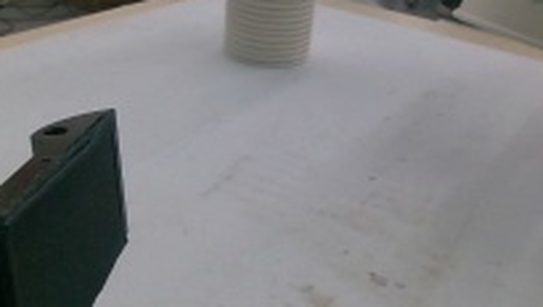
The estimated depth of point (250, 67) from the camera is forty-five centimetres.
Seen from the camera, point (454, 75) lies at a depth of forty-eight centimetres.
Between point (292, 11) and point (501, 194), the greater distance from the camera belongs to point (292, 11).
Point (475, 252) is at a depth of twenty-seven centimetres.
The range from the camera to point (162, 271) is twenty-four centimetres.
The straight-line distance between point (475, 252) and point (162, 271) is fourteen centimetres.
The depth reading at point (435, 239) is twenty-eight centimetres.
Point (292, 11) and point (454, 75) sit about fifteen centimetres from each other.
